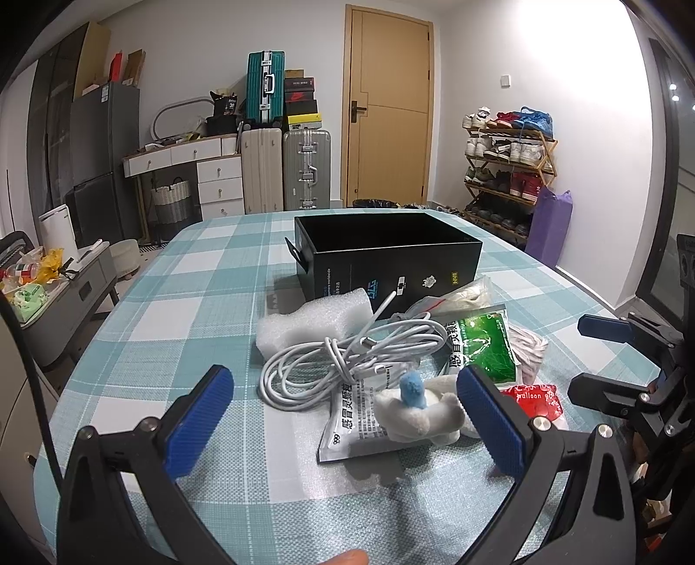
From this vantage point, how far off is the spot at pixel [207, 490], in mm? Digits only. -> 103
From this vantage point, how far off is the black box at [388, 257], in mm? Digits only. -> 221
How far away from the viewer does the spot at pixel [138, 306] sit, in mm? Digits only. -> 250
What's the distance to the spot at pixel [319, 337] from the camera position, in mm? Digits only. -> 186
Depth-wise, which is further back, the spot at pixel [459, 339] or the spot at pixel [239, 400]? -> spot at pixel [459, 339]
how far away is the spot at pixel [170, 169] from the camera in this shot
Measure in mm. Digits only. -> 1754
